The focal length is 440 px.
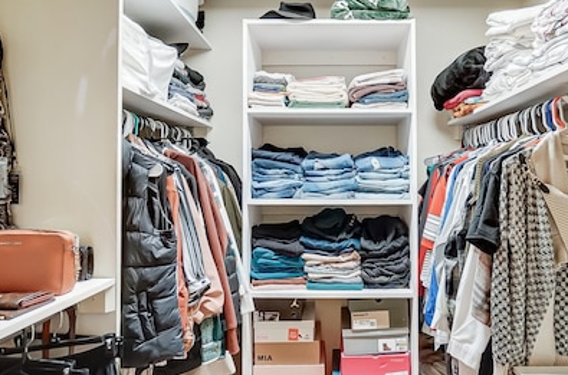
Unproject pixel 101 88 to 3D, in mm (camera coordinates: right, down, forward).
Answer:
(-509, -280, 1302)

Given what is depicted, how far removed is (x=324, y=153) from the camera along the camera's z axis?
2304 mm

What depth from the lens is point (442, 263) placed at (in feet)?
5.21

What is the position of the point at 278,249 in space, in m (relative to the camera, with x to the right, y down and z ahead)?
(-0.02, 0.29, 2.04)

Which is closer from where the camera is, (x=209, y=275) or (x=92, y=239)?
(x=92, y=239)

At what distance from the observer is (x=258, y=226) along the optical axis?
6.98 ft

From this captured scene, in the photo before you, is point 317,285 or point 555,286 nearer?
point 555,286

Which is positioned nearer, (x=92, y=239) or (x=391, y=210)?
(x=92, y=239)

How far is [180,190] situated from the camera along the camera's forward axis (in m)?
1.60

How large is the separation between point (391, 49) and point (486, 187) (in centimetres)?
122

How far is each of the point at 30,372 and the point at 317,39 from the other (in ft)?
5.84

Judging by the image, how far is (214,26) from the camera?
243cm

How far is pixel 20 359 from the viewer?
3.50ft

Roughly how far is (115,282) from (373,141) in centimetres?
148

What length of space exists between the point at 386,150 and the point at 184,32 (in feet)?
3.63

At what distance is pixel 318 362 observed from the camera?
6.57 ft

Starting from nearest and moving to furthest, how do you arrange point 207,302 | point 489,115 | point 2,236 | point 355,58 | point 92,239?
point 2,236 → point 92,239 → point 207,302 → point 489,115 → point 355,58

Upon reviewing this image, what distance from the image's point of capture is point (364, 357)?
76.7 inches

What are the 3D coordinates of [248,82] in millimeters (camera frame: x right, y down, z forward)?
(-157, -483, 2048)

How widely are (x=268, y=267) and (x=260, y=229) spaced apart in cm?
19

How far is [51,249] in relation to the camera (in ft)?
3.57

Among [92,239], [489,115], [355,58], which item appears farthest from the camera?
[355,58]

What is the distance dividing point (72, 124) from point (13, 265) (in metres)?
0.43
